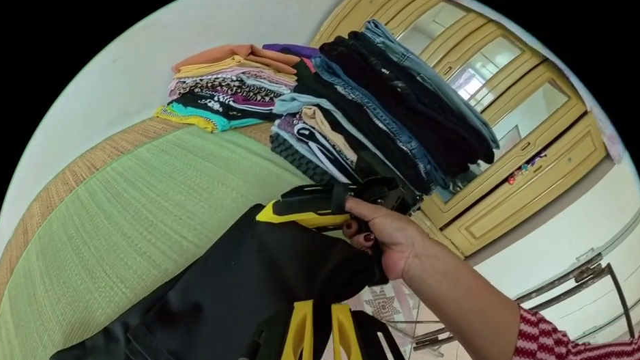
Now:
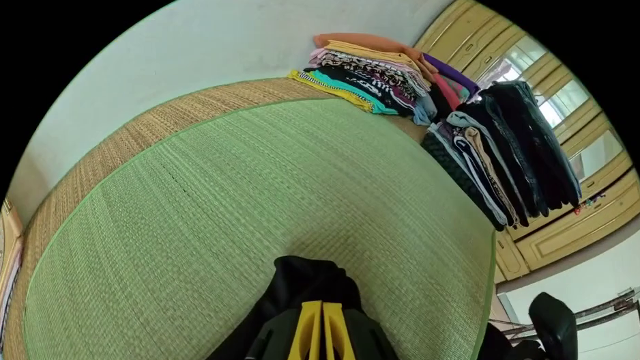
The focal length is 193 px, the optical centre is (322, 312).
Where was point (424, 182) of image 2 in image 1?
[232, 197]
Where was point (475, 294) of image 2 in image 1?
hidden
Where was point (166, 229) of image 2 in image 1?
out of view
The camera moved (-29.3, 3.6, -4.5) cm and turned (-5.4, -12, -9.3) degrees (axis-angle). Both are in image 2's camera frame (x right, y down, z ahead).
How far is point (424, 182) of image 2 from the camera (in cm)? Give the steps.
In image 1: (232, 197)
Lens distortion: too large to triangulate
Depth by eye ~ 34.0 cm
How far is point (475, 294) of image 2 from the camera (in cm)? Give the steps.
In image 1: hidden, so can't triangulate
Depth by eye ~ 28.8 cm
